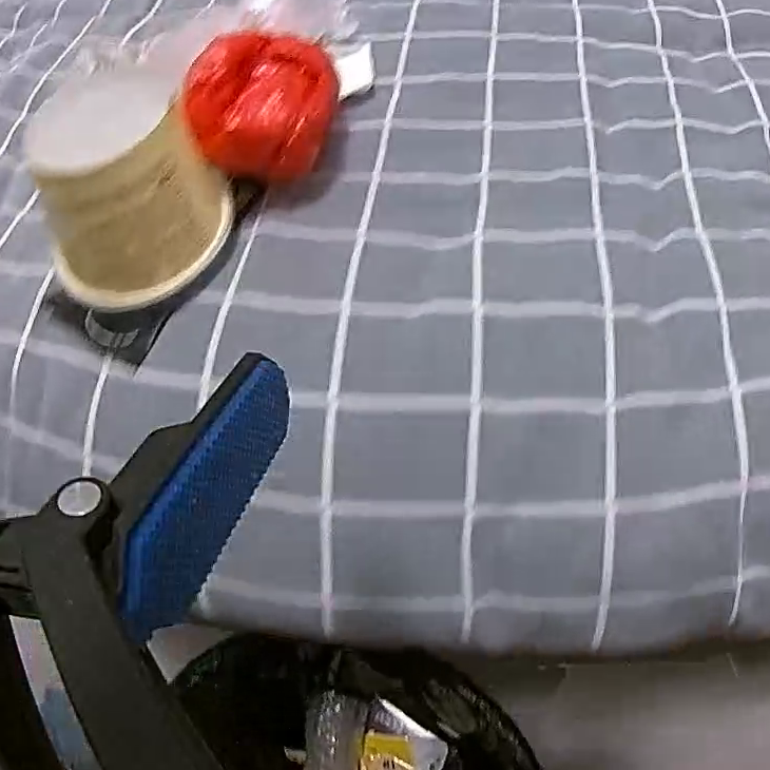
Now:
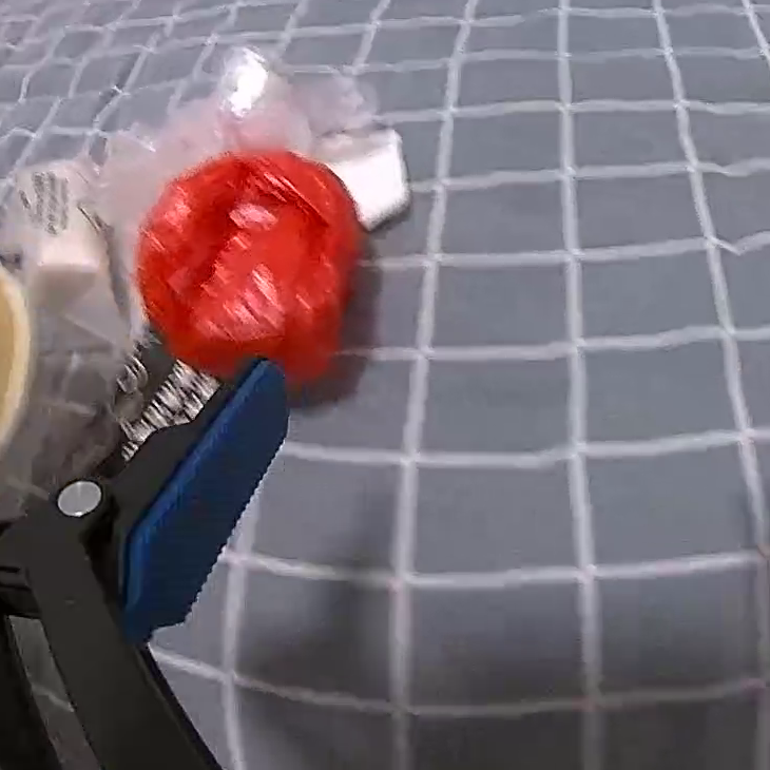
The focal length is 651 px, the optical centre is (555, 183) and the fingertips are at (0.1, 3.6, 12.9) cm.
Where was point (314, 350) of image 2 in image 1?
[305, 147]
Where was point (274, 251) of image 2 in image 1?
[284, 85]
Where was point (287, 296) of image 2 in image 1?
[290, 111]
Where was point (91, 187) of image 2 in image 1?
[131, 66]
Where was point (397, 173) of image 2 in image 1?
[367, 67]
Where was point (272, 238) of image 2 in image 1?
[282, 79]
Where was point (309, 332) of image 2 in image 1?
[302, 137]
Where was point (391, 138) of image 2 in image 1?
[365, 46]
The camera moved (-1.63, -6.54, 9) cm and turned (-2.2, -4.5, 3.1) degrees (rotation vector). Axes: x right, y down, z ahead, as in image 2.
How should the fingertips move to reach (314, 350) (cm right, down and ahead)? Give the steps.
Match in image 1: (305, 147)
Lens distortion: noticeable, but triangulation still works here
Corrected for the turn = (305, 147) rotated by (2.2, 4.5, -3.1) degrees = (359, 135)
Shift in y = 135 - 350 = -215 px
Pixels from centre = 135 - 183 = -48 px
Depth = (focal length * move down - pixels from centre * move ahead) / shift = (651 * (-6.54) - (-48) * 9) / (-215) = (-4257.54 - (-432)) / (-215) = -3825.54 / (-215) = 17.8 cm
Right of the camera ≈ -7.1 cm
Down from the camera ≈ 4.9 cm
Offset = (right, down, depth) - fingertips = (-7.1, 4.9, 17.8) - (0.1, 3.6, 12.9) = (-7.2, 1.3, 4.9) cm
If I closed now, would that point be between the fingertips? no
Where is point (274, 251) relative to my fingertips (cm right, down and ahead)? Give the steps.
Match in image 1: (284, 85)
Lens distortion: too large to triangulate
Estimated depth ≈ 17.2 cm
Right of the camera ≈ -8.0 cm
Down from the camera ≈ 1.9 cm
Offset = (right, down, depth) - fingertips = (-8.0, 1.9, 17.2) - (0.1, 3.6, 12.9) = (-8.1, -1.7, 4.3) cm
If I closed now, would that point be between the fingertips? no
